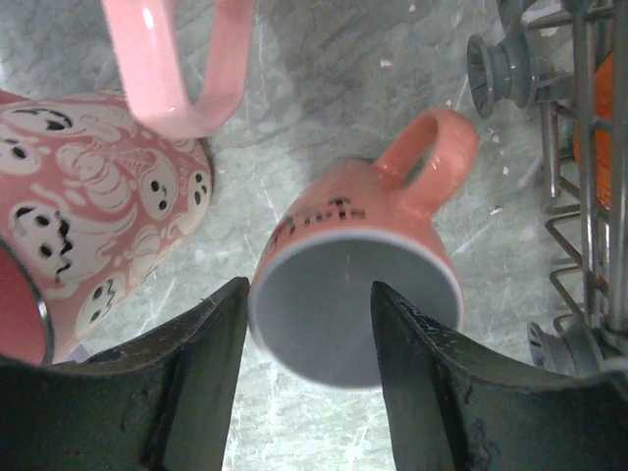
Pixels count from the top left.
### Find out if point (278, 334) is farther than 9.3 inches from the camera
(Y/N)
N.

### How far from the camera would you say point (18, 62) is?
7.8 inches.

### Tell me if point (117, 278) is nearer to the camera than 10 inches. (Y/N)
Y.

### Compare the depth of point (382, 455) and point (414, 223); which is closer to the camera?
Point (414, 223).

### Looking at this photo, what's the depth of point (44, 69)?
7.8 inches.

